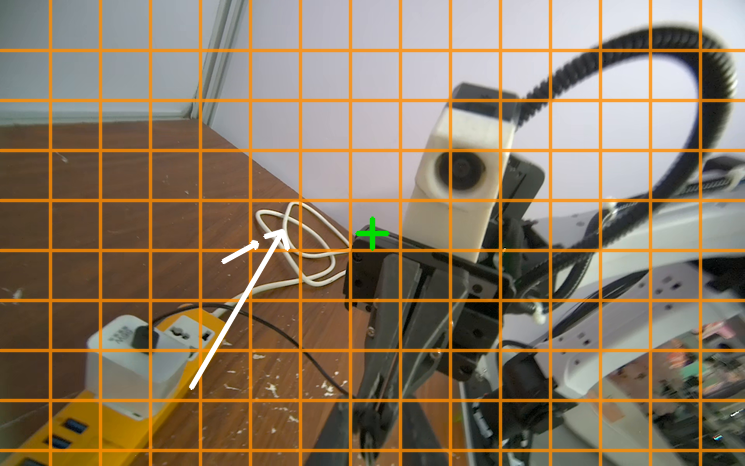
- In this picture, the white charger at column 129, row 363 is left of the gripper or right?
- Easy: left.
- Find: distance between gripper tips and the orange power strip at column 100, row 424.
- Close to 204 millimetres.
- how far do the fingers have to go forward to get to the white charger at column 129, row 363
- 53 millimetres forward.
